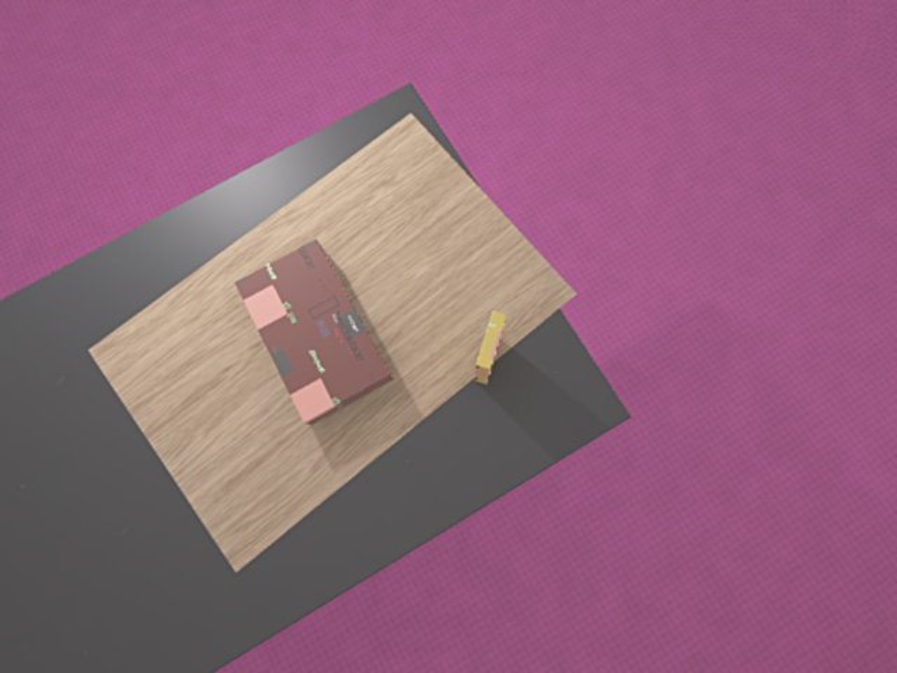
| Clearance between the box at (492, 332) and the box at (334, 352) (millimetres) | 96 mm |
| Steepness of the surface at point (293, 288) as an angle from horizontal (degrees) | 0 deg |
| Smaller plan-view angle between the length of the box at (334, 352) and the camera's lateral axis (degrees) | 61 deg |
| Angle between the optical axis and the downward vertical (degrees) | 13 deg |
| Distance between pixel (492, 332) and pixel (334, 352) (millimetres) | 192 mm |
